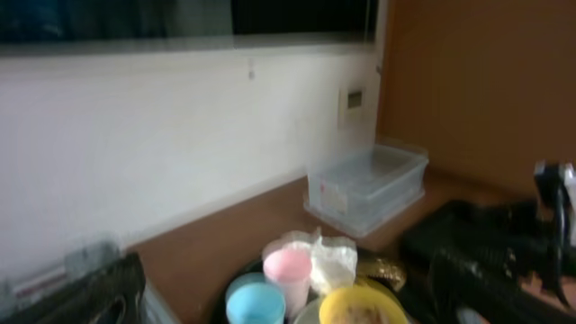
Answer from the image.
Question: Measure how far the cups at (288,269) sits above or below the gripper's centerline in the wrist view. Give it in metres.
Answer: down: 0.292

